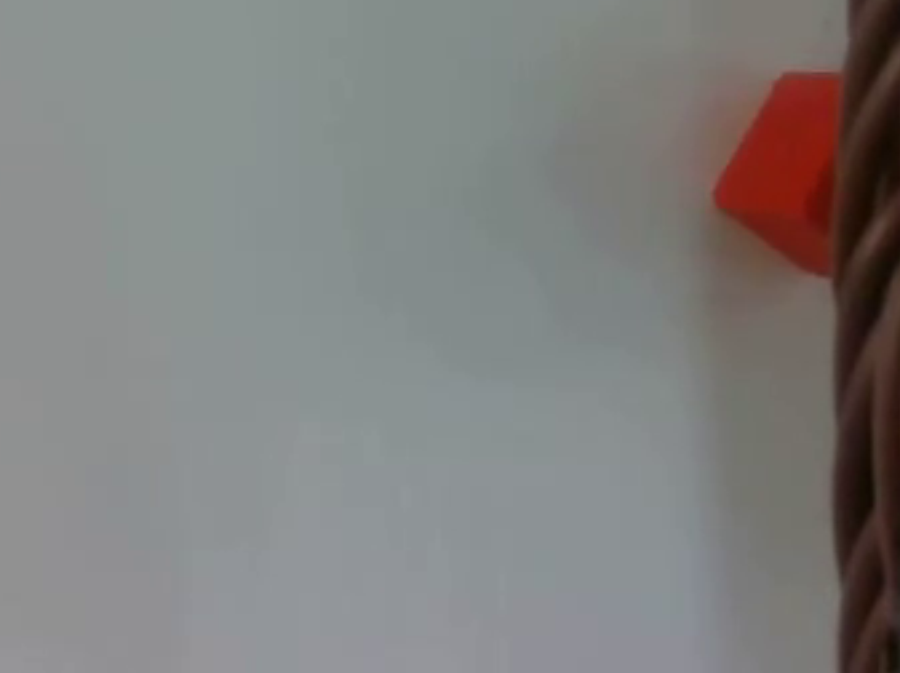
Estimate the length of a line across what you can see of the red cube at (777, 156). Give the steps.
Physical size ≈ 3.3 cm
Opposite edges: (773, 250), (781, 79)
Size in the image = √((781 - 773)² + (250 - 79)²) = 171 px
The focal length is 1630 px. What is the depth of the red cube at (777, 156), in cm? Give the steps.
Depth = focal length × physical size / size in the image = 1630 × 3.3 / 171 = 31.5 cm
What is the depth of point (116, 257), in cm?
27.6
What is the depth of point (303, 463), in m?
0.288
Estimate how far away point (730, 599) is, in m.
0.321
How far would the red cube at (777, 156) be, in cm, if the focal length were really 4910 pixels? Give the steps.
Depth = focal length × physical size / size in the image = 4910 × 3.3 / 171 = 94.8 cm
